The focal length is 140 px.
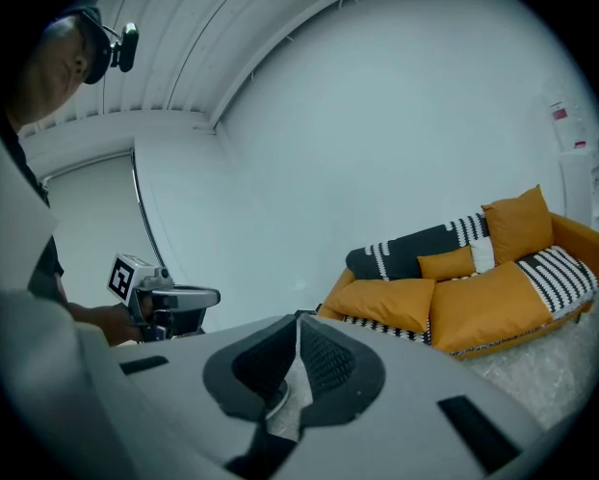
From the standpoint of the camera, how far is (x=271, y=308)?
1.46m

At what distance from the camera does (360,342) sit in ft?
0.22

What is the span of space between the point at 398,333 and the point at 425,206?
0.81 m

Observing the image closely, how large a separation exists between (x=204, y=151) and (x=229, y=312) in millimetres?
1756

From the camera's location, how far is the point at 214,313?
1030mm

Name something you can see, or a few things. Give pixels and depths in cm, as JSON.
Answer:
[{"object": "cushion", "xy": [389, 300], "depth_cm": 57.1}]

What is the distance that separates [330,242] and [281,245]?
0.57m

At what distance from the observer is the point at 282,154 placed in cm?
124.4

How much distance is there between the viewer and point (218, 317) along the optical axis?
3.415ft

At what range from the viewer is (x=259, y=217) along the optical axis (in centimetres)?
164.2

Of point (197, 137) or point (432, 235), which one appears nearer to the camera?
point (432, 235)

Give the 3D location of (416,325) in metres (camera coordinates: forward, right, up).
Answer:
(0.420, 0.452, -0.327)

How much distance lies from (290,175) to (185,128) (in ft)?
4.83

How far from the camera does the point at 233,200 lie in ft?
4.91

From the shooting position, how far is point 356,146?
2.996ft

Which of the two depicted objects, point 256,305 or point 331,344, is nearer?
point 331,344

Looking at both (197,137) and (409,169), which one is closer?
(409,169)

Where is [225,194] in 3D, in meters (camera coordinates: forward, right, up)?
(1.444, -0.801, 0.501)
